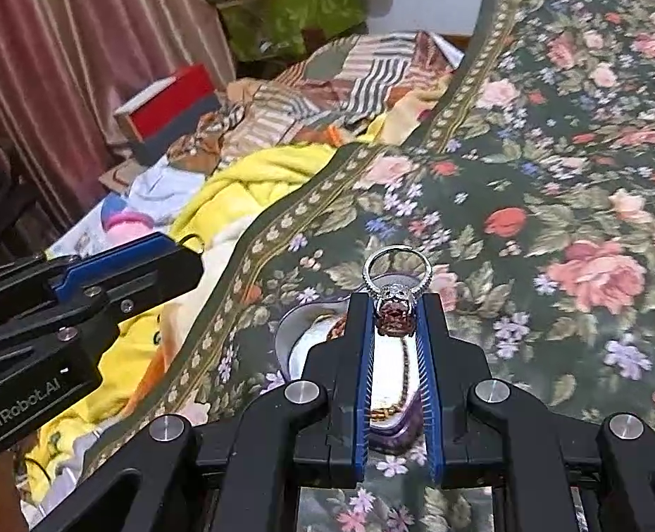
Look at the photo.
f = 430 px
[request] depth from camera for the spot at pixel (174,418)
Answer in inches.
[reply] 2.9
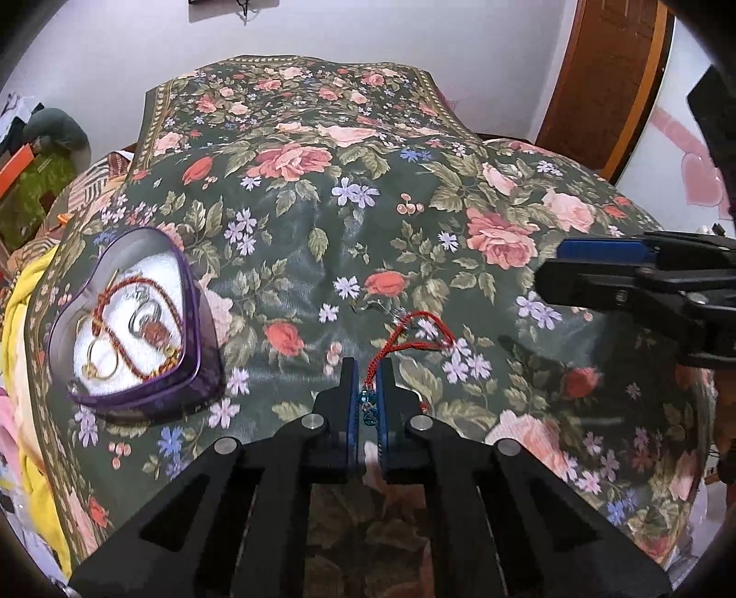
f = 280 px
[request] depth from camera for the spot at pixel (513,411)
Answer in inches.
[reply] 4.5
